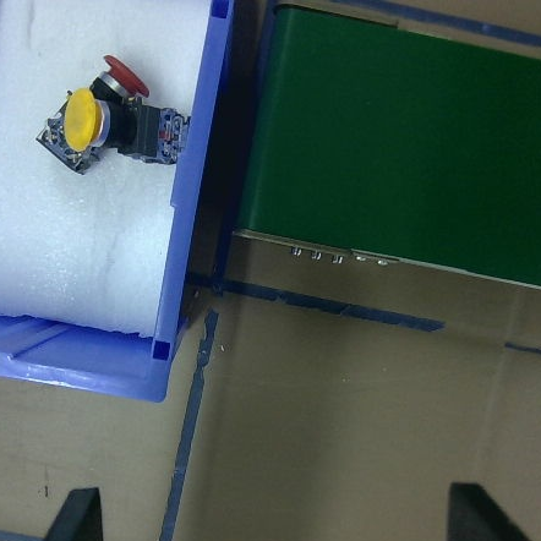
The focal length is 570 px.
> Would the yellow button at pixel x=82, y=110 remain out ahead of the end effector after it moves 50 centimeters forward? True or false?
False
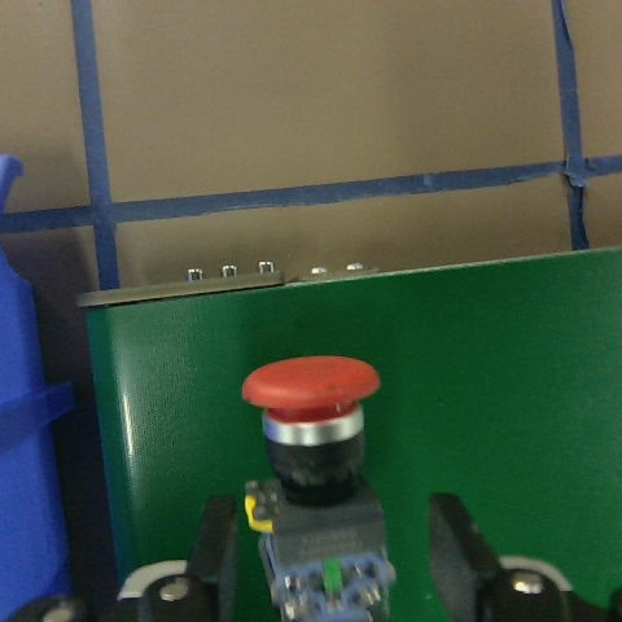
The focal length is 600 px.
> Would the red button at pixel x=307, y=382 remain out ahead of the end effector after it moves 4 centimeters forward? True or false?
False
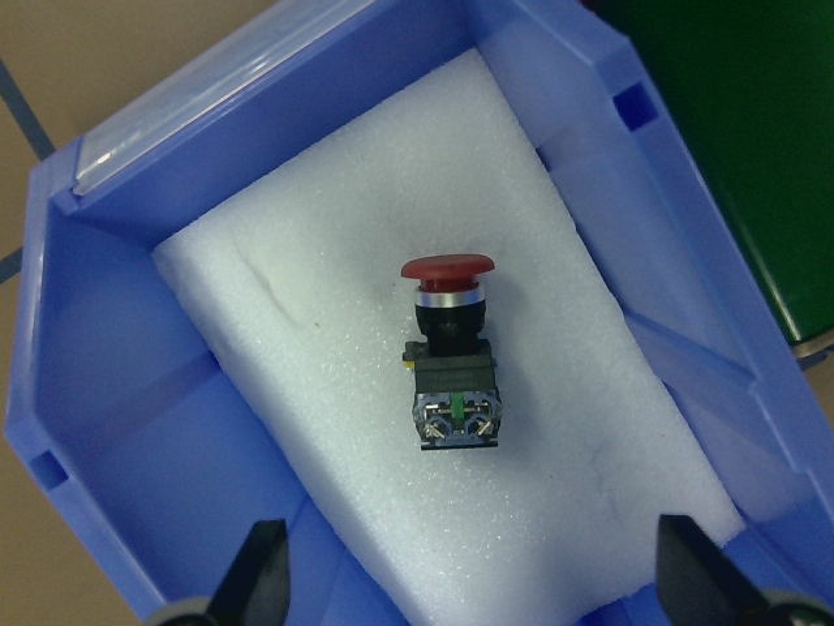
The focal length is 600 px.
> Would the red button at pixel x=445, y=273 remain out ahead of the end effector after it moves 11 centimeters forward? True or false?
False
